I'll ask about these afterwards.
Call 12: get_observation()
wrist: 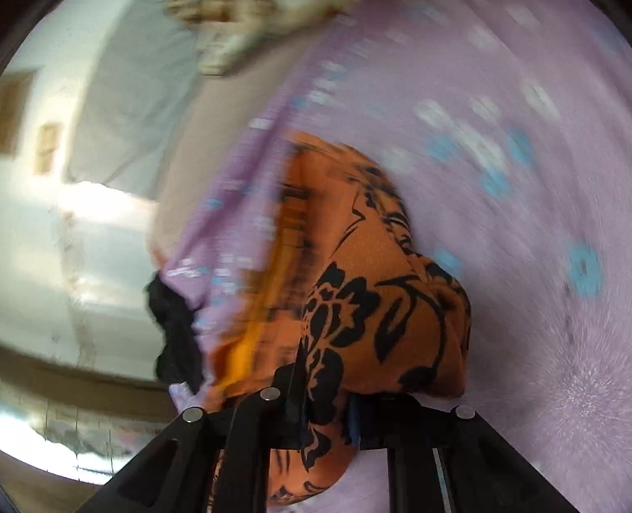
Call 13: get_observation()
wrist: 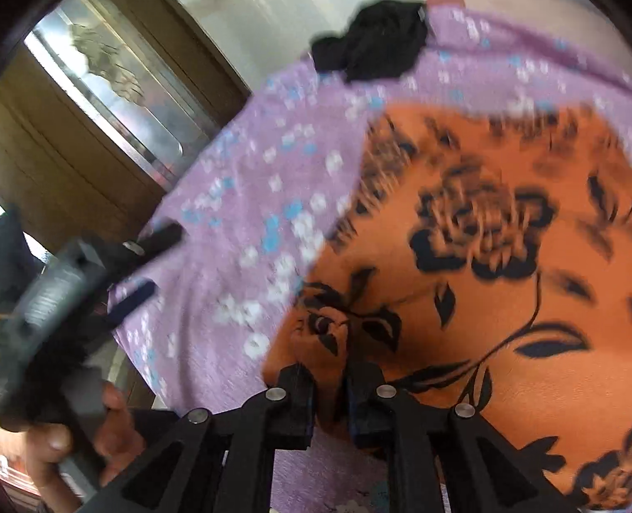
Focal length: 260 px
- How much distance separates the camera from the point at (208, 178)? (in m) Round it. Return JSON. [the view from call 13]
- {"answer_m": 0.43}
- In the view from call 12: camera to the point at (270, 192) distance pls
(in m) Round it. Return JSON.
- {"answer_m": 0.40}
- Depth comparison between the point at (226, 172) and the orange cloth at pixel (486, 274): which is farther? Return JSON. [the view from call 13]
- {"answer": "point at (226, 172)"}
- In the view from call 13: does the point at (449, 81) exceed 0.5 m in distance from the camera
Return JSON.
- {"answer": false}
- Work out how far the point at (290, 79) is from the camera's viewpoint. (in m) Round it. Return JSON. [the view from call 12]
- {"answer_m": 0.37}
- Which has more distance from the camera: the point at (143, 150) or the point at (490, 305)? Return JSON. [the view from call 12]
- {"answer": "point at (143, 150)"}
